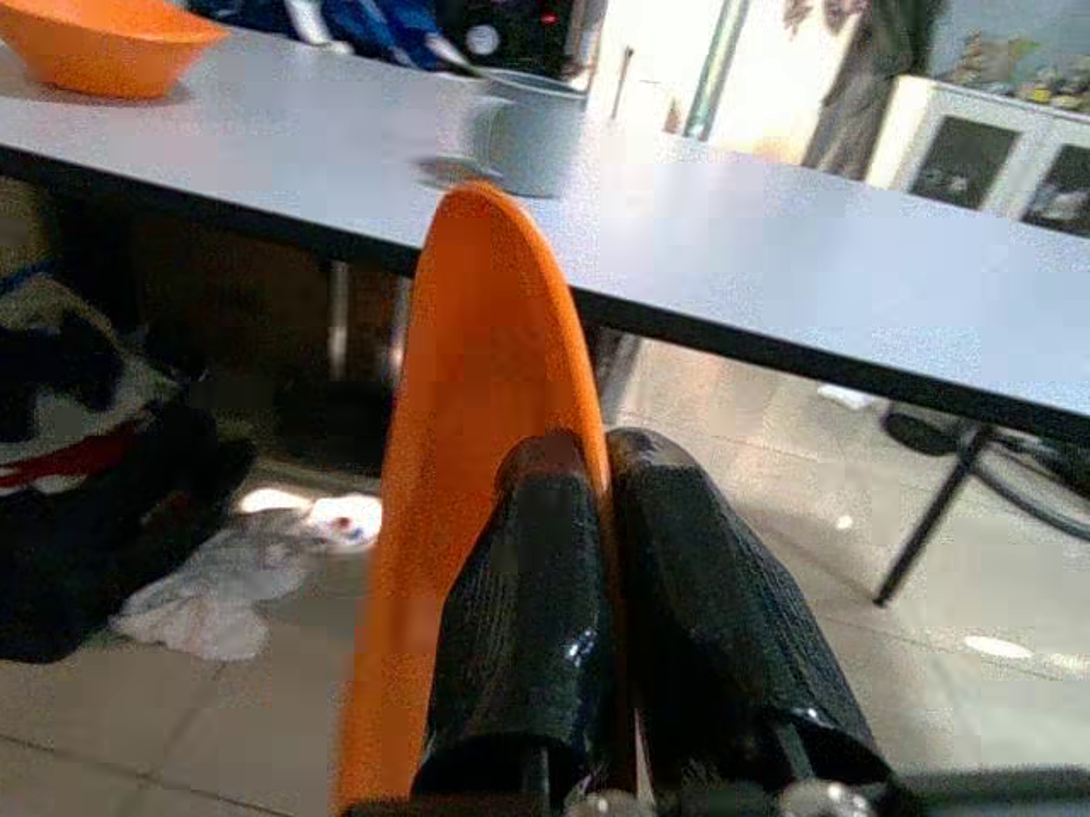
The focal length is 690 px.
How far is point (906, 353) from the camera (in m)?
0.388
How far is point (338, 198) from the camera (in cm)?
41.0
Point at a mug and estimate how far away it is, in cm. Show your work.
Position in the image: (528, 118)
Opposite edges: (471, 121), (574, 146)
Span in pixels = √((574 - 471)² + (146 - 121)²) = 106 px
Physical span ≈ 7.6 cm
Depth = focal length × physical span / span in pixels = 690 × 7.6 / 106 = 49.5 cm
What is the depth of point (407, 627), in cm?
19.4
